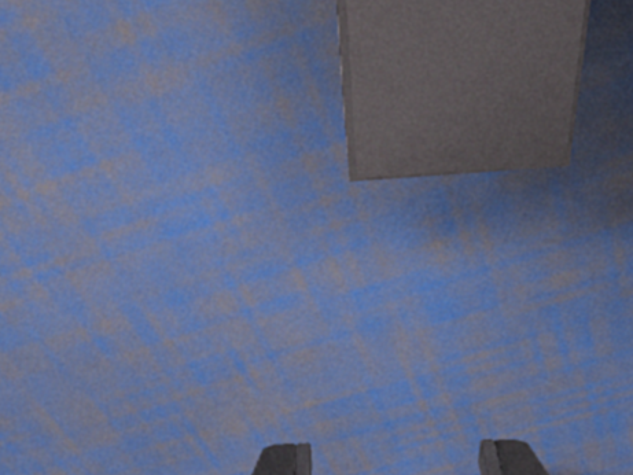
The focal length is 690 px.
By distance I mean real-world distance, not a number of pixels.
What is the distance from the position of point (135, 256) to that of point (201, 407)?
0.043 meters

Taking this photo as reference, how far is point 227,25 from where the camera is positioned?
11.1cm

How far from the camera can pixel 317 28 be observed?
11.1 centimetres

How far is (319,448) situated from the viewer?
0.166 meters

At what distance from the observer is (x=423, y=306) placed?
0.467 ft

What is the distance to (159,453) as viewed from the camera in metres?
0.167

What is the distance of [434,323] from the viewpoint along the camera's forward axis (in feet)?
0.475

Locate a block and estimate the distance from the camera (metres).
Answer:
(462, 13), 0.080 metres

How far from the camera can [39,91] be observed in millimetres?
117

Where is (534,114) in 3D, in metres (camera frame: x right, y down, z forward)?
(0.028, -0.016, 0.087)

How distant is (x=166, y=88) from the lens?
117 millimetres

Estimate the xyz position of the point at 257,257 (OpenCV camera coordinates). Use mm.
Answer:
(-11, 4, 136)
